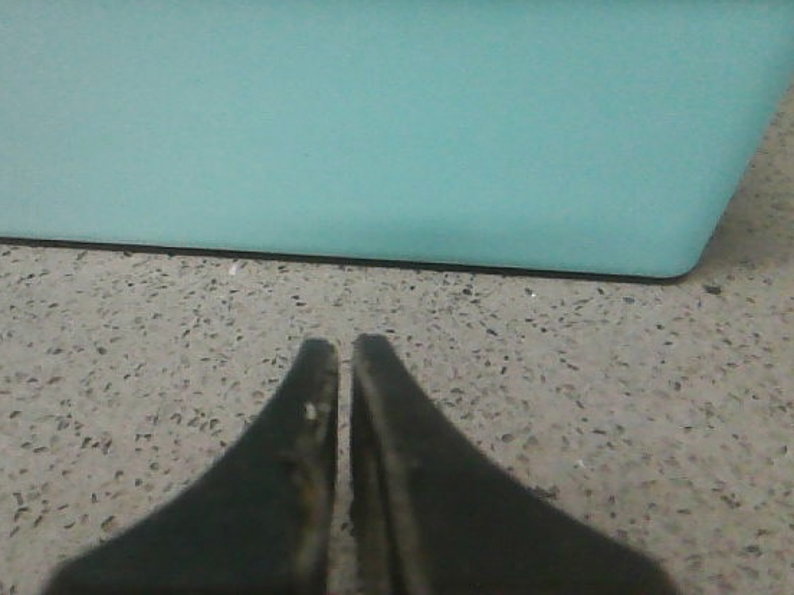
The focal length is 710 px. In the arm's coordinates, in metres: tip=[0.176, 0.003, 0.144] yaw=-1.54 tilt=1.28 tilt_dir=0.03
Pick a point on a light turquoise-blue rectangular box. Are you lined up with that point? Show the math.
Light turquoise-blue rectangular box: pixel (501, 85)
Spot straight below the gripper: (325, 557)
Error right in the image ~ 0.036 m
Error up in the image ~ 0.080 m
Image right, in the arm's axes = (cos(yaw), sin(yaw)) = (cos(-1.54), sin(-1.54)) = (0.031, -1.000)
Image up, in the arm's axes = (-sin(yaw), cos(yaw)) = (1.000, 0.031)
Move = error right * image right + error up * image up = 0.036 * (0.031, -1.000) + 0.080 * (1.000, 0.031) = (0.081, -0.034) m
Goal = tip + move = (0.176, 0.003) + (0.081, -0.034) = (0.257, -0.031) m
Length of the move = sqrt(0.081**2 + (-0.034)**2) = 0.088 m
Lined up (within 0.02 m)? 0.088 >= 0.02, so no
